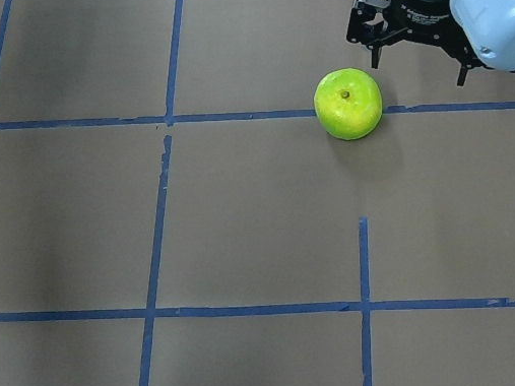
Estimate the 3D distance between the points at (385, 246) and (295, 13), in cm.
33.7
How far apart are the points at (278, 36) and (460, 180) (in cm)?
30.6
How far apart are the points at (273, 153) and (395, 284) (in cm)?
21.7
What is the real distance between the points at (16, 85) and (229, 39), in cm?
28.3
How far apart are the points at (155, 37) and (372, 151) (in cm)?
33.2
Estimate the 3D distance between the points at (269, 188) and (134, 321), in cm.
21.2
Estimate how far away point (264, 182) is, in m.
0.85
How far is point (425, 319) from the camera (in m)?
0.78
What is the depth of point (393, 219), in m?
0.83
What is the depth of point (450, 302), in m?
0.78
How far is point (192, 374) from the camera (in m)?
0.77
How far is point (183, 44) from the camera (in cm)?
94.2
